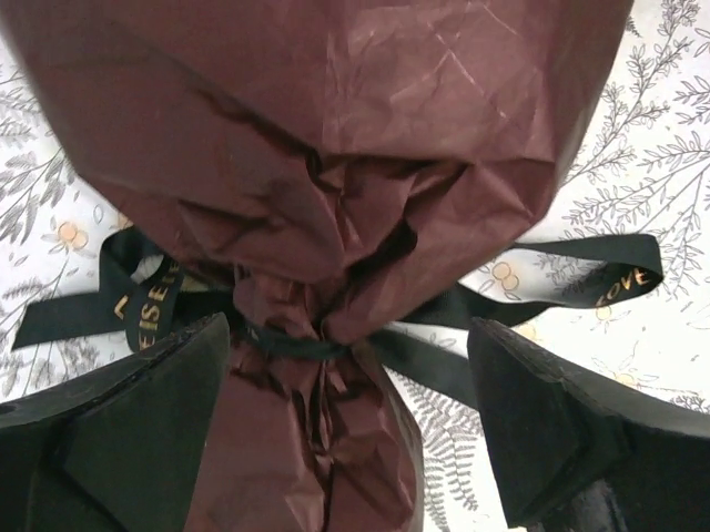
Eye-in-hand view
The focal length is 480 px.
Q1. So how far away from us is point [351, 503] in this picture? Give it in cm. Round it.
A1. Approximately 22 centimeters.

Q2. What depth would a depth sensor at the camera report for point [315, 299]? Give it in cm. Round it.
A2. Approximately 20 centimeters.

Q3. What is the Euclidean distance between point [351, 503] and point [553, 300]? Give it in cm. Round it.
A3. Approximately 14 centimeters.

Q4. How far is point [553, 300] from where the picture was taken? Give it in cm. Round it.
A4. Approximately 25 centimeters.

